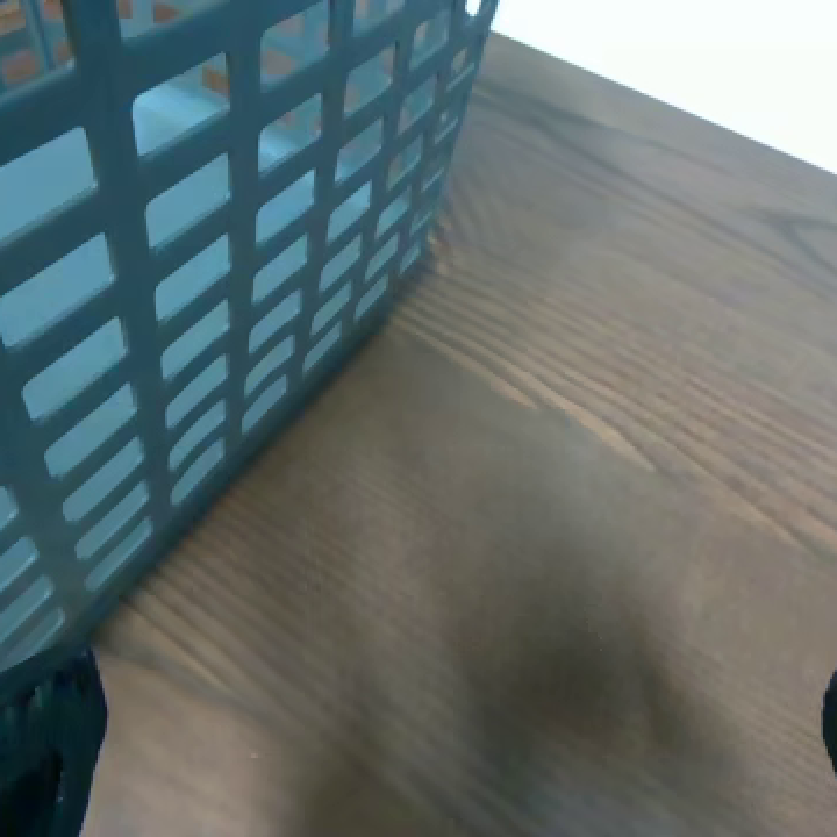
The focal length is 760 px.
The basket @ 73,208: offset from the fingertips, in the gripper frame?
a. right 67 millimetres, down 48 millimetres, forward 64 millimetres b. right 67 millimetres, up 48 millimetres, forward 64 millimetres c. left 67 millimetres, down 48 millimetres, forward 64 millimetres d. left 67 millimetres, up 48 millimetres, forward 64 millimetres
d. left 67 millimetres, up 48 millimetres, forward 64 millimetres
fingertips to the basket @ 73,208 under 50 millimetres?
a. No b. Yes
a. No
